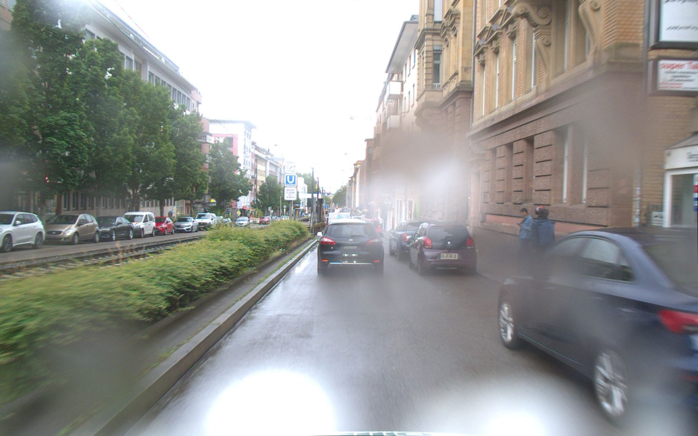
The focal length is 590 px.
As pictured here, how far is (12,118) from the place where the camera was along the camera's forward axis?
976 inches

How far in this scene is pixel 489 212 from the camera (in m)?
23.0

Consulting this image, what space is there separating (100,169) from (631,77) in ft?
119

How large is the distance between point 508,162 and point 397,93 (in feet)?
118

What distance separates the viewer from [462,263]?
16185 millimetres

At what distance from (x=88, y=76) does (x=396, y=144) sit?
118 ft

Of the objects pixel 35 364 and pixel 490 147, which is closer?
pixel 35 364

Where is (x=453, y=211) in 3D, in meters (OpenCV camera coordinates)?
(5.00, -0.13, 29.61)

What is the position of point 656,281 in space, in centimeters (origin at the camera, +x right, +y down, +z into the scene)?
(223, 47, 433)

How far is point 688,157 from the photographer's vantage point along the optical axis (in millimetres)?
9376

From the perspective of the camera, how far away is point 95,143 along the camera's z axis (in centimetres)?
3907

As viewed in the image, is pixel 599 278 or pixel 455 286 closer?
pixel 599 278

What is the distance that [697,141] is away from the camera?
9.44m

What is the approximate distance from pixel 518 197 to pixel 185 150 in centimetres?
4018

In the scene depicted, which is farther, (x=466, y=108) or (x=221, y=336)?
(x=466, y=108)

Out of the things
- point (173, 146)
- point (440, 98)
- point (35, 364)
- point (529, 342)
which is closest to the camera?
point (35, 364)

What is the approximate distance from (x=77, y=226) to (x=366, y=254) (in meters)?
21.6

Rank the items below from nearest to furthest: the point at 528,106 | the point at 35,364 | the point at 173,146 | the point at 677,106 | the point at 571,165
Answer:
1. the point at 35,364
2. the point at 677,106
3. the point at 571,165
4. the point at 528,106
5. the point at 173,146

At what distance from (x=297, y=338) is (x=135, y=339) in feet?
7.60

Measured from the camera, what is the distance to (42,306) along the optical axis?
14.8 feet

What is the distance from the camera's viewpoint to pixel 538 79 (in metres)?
17.5

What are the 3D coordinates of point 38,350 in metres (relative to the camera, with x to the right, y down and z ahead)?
(-2.35, 0.97, 4.36)

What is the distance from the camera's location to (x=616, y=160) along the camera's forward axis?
12783 mm
